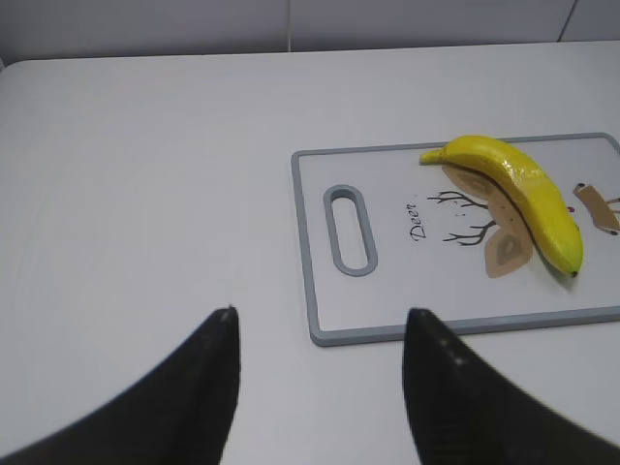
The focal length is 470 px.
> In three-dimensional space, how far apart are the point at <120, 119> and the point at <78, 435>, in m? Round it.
0.56 metres
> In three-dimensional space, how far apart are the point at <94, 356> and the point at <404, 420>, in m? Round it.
0.24 metres
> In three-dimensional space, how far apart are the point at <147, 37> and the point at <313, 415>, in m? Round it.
0.56 metres
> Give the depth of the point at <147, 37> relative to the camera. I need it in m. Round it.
0.67 metres
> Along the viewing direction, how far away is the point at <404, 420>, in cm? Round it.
34 centimetres
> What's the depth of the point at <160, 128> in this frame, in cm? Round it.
56 centimetres
